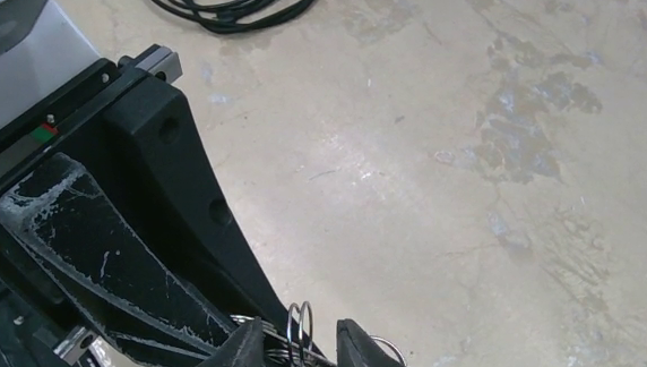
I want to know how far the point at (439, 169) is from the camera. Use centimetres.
About 48.0 cm.
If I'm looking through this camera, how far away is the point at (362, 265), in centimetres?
About 44.6 cm.
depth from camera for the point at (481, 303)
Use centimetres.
About 42.5 cm.
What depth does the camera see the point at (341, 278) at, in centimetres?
About 44.3 cm.
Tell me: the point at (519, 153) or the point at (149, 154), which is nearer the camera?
The point at (149, 154).
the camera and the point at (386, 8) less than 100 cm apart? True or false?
True.
